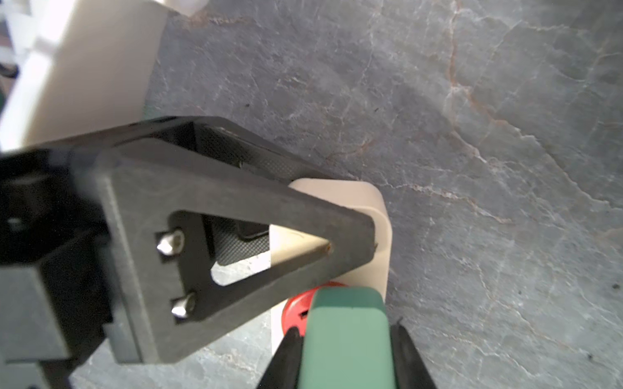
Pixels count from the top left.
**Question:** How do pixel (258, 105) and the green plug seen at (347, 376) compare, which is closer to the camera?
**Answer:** The green plug seen at (347, 376)

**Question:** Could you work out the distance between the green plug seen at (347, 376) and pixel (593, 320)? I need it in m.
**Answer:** Around 0.160 m

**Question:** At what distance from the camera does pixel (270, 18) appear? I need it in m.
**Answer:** Around 0.160 m

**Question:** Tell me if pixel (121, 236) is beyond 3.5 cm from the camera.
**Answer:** Yes

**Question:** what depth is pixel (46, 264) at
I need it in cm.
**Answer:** Around 7.3 cm

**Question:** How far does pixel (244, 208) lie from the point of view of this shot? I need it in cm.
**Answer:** Around 8.6 cm

